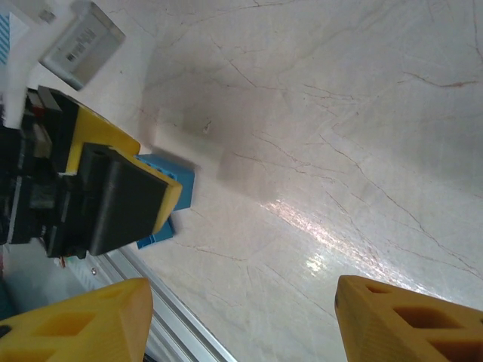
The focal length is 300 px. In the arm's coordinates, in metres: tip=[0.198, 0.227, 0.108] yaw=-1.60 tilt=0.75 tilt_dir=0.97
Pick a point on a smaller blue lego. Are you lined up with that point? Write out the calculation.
Smaller blue lego: at (167, 233)
Where the gripper would land if lowered vertically: (348, 230)
Offset right in the picture ~ -0.160 m
Offset up in the picture ~ -0.025 m
Picture right, in the arm's axes = (cos(yaw), sin(yaw)) = (cos(-1.60), sin(-1.60)) = (-0.029, -1.000)
Picture up, in the arm's axes = (-sin(yaw), cos(yaw)) = (1.000, -0.029)
Move = offset right * picture right + offset up * picture up = -0.160 * (-0.029, -1.000) + (-0.025) * (1.000, -0.029) = (-0.020, 0.161) m
Goal = tip + move = (0.198, 0.227) + (-0.020, 0.161) = (0.178, 0.388) m
Distance to move = sqrt((-0.020)**2 + 0.161**2) = 0.162 m
Lined up (within 0.02 m)? 0.162 >= 0.02, so no
